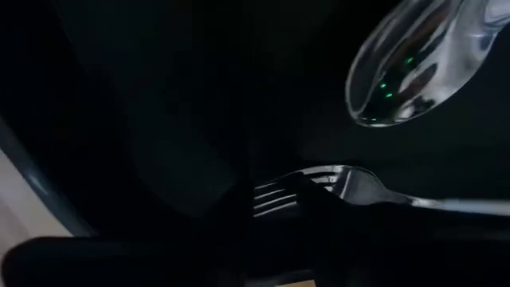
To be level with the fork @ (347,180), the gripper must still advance 1 cm.
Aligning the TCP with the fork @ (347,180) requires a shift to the right.
